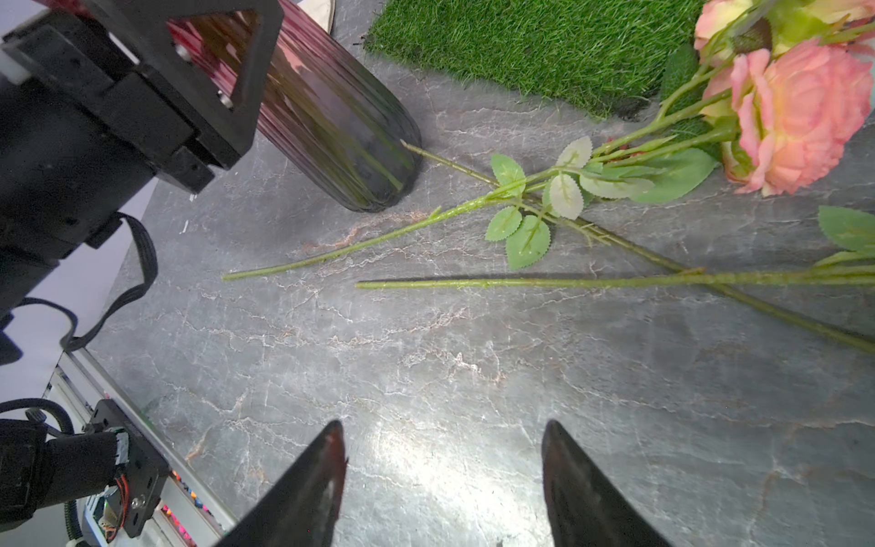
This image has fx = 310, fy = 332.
- how much do we translate the arm in the plane perpendicular to the gripper's axis to target the stem at (688, 112)
(in cm) Use signs: + is right and up.
= 14.1, 8.4
- please estimate depth for the stem at (688, 112)
(in cm)
= 17.4
